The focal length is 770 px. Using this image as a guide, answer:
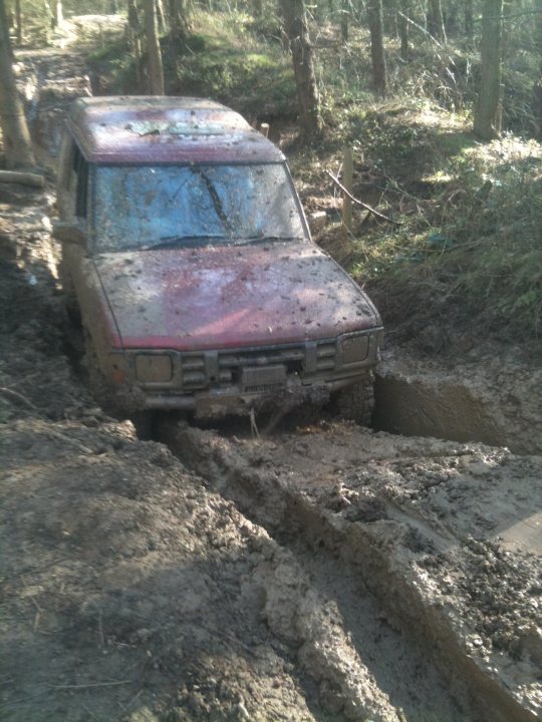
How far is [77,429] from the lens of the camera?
15.0 ft

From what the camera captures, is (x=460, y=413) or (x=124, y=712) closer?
(x=124, y=712)

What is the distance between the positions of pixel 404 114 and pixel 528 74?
5.82 metres

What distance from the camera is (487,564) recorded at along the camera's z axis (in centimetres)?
355

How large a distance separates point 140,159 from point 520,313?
3.26 metres

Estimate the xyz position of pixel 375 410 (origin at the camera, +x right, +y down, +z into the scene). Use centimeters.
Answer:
(88, 41, 641)

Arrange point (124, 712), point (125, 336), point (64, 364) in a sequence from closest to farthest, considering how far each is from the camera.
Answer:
point (124, 712) < point (125, 336) < point (64, 364)

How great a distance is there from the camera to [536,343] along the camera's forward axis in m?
5.98

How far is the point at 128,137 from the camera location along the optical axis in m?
6.00

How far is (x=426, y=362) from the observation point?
21.6 feet

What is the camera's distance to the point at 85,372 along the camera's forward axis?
19.1 feet

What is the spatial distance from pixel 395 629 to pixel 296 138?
10226 mm

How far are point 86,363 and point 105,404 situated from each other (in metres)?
0.53

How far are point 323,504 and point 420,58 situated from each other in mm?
14066

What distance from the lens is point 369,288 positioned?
26.0 ft

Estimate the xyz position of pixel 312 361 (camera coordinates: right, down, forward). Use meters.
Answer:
(0.27, 0.00, 5.04)

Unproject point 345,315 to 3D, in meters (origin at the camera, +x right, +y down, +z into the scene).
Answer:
(0.51, -0.31, 5.19)

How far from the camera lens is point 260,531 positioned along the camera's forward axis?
13.1 feet

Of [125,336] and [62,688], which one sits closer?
[62,688]

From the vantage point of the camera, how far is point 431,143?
423 inches

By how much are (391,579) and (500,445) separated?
2.24 meters

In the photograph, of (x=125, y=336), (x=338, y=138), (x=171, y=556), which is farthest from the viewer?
(x=338, y=138)

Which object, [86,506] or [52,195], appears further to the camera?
[52,195]
